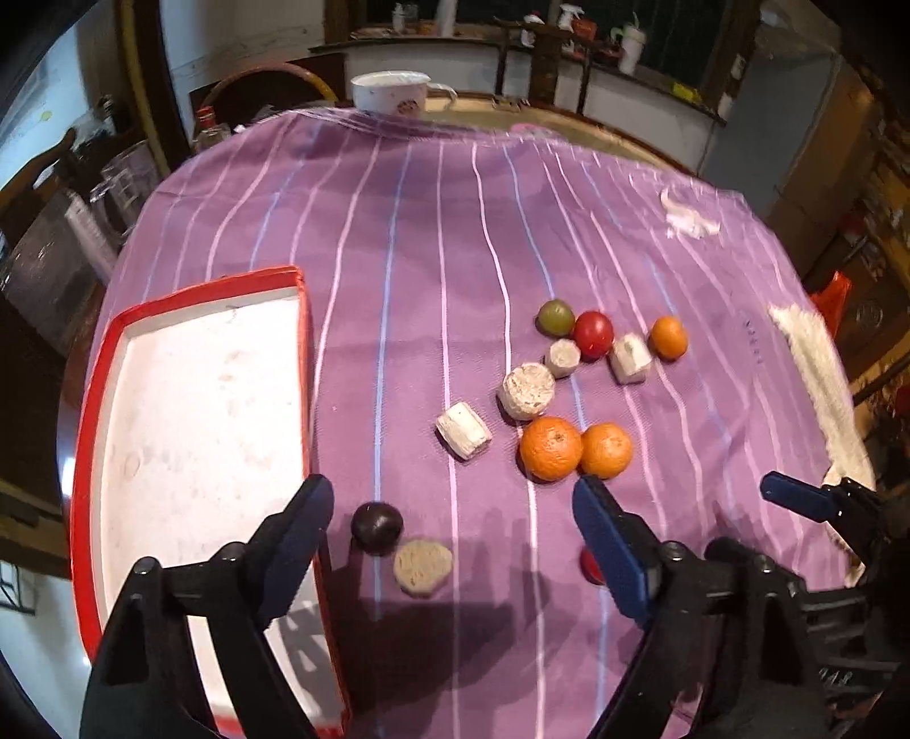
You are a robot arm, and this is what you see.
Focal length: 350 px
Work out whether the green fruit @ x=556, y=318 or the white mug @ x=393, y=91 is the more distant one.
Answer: the white mug
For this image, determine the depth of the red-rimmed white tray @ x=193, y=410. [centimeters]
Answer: 19 cm
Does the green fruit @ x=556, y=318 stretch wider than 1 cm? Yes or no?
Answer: yes
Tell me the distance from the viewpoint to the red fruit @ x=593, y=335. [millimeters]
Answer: 225 mm
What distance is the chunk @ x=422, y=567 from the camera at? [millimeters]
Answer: 141 mm
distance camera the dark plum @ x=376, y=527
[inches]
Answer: 6 in
